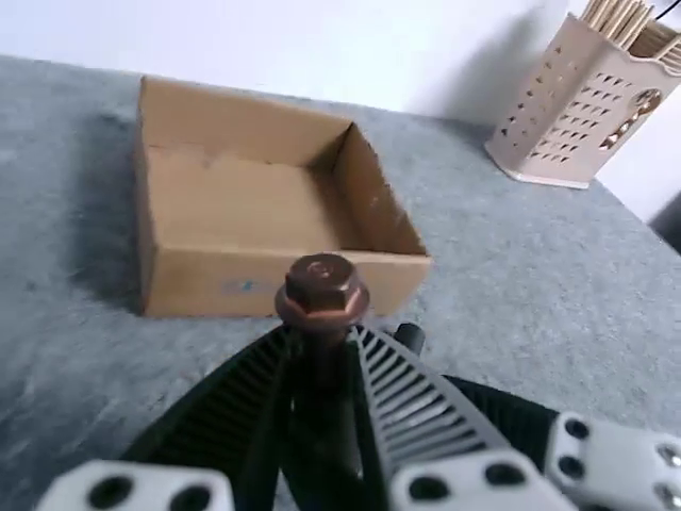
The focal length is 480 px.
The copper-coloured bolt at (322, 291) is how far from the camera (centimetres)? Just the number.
9.9
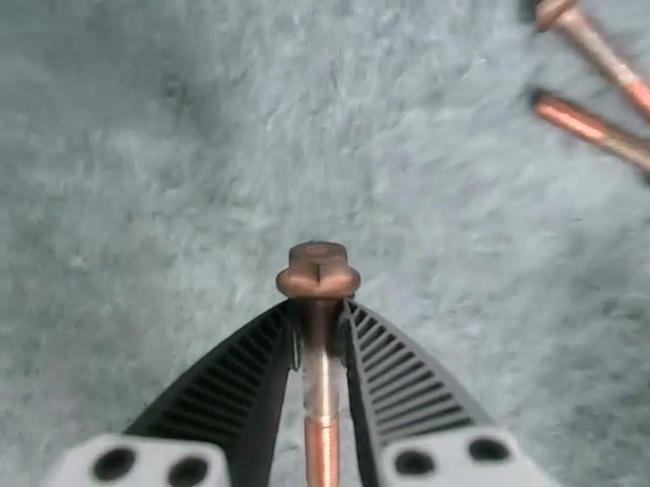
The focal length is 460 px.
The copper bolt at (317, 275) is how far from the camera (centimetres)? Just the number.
11.7
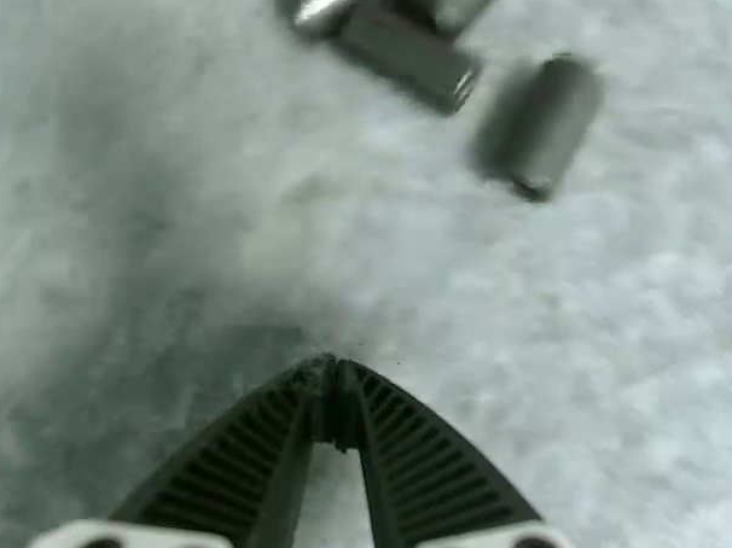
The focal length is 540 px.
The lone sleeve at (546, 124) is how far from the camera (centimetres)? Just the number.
13.1
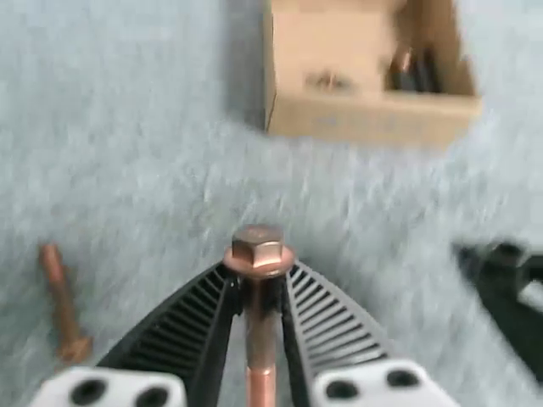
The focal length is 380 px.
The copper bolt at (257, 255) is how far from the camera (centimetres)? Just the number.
11.3
